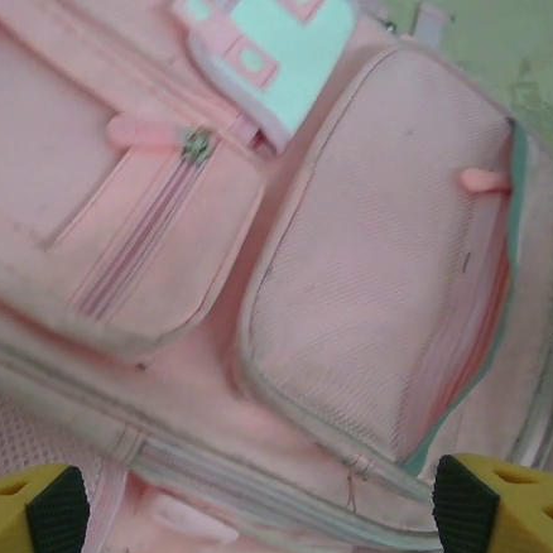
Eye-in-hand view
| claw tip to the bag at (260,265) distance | 4 in |
